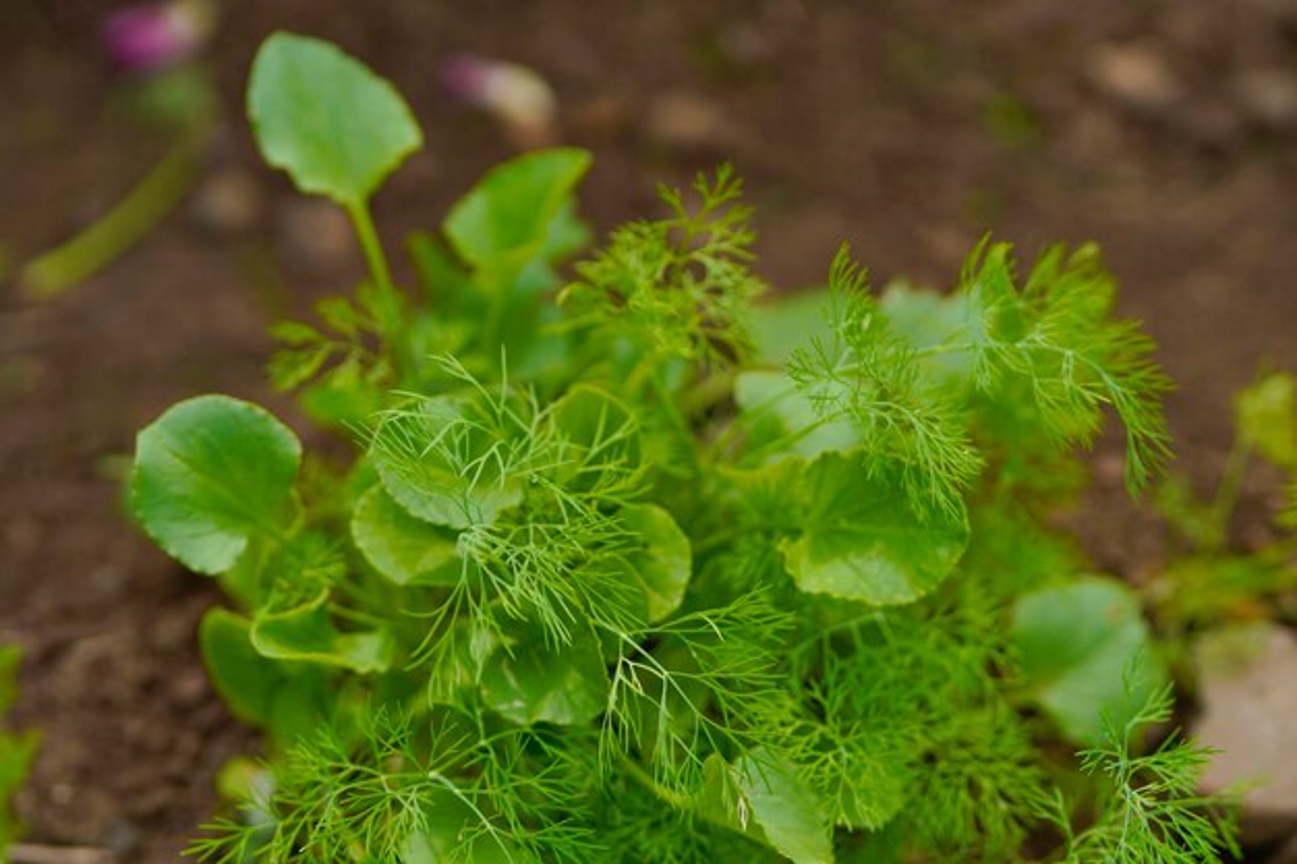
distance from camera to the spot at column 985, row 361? 53 cm
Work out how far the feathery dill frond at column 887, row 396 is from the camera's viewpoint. 54 cm
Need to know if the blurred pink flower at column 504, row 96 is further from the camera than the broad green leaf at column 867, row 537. yes
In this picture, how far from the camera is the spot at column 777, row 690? 53 cm
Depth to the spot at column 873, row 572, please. 54 cm
